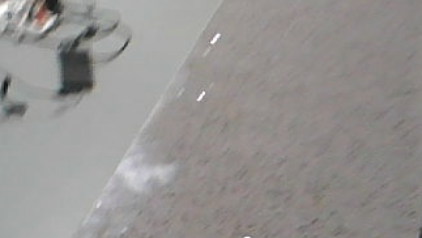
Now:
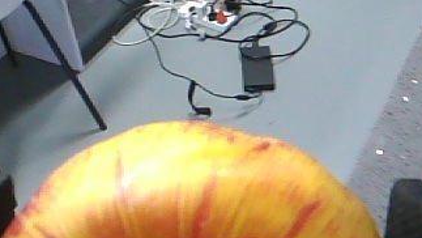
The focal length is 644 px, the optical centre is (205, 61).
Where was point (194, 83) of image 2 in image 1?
[7, 81]
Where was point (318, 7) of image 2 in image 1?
[139, 14]
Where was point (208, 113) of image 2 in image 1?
[21, 111]
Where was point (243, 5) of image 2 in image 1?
[65, 8]
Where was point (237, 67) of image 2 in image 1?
[55, 66]
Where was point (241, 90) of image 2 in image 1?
[58, 90]
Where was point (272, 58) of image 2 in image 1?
[92, 59]
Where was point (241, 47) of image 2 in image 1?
[60, 47]
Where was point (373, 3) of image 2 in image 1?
[189, 15]
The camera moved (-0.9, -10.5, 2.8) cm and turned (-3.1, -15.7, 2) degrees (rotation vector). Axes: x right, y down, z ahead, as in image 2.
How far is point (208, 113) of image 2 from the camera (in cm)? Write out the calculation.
In image 1: (21, 111)
Lens distortion: small
Without the rotation = (21, 111) rotated by (3.1, 15.7, -2) degrees = (204, 78)
Disparity in y = 78 − 113 = -35 px
Pixels from centre = 78 − 61 = 17 px
Depth = (focal length × move down − pixels from centre × move ahead) ÷ disparity = (644 × (-10.5) − 17 × 2.8) ÷ (-35) = (-6762 − 47.6) ÷ (-35) = -6809.6 ÷ (-35) = 194.6 cm
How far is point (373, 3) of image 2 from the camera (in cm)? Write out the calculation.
In image 1: (189, 15)
Lens distortion: small
Without the rotation = (189, 15) rotated by (3.1, 15.7, -2) degrees = (367, -25)
Disparity in y = -25 − 3 = -28 px
Pixels from centre = -25 − 61 = -86 px
Depth = (focal length × move down − pixels from centre × move ahead) ÷ disparity = (644 × (-10.5) − (-86) × 2.8) ÷ (-28) = (-6762 − (-240.8)) ÷ (-28) = -6521.2 ÷ (-28) = 232.9 cm
